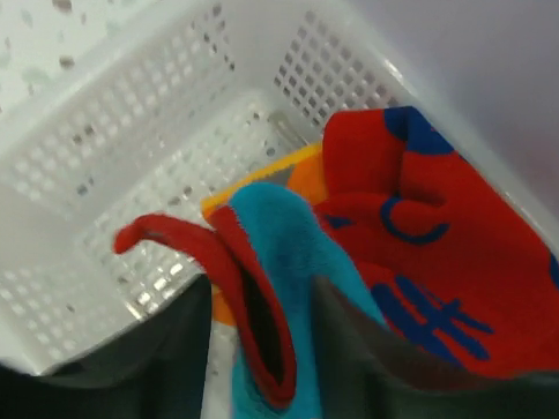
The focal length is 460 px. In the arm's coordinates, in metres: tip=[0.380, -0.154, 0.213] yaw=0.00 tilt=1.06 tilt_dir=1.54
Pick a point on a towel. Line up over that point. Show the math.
Towel: pixel (461, 278)
Going straight down, the gripper lands at: (260, 285)
Error right in the image: about 0.116 m
Error up in the image: about 0.010 m
Image right, in the arm's axes = (cos(yaw), sin(yaw)) = (cos(0.00), sin(0.00)) = (1.000, 0.000)
Image up, in the arm's axes = (-sin(yaw), cos(yaw)) = (0.000, 1.000)
Move = error right * image right + error up * image up = 0.116 * (1.000, 0.000) + 0.010 * (0.000, 1.000) = (0.116, 0.010) m
New position = tip + move = (0.380, -0.154) + (0.116, 0.010) = (0.496, -0.144) m
Distance to move = sqrt(0.116^2 + 0.010^2) = 0.116 m
Lined up before the move (within 0.02 m)? 0.116 >= 0.02, so no
